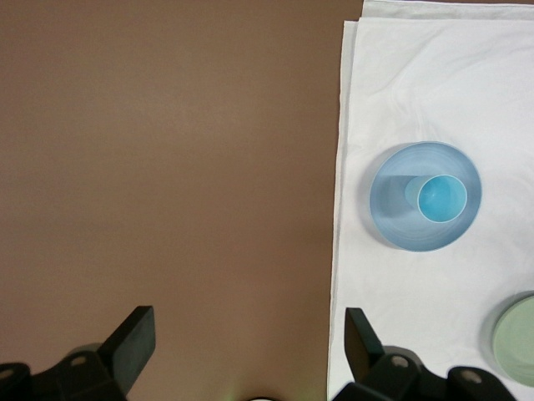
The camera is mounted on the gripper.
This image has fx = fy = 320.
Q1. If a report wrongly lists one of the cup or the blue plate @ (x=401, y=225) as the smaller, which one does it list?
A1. the blue plate

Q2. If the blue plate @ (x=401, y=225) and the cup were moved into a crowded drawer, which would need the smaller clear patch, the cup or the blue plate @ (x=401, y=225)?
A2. the cup

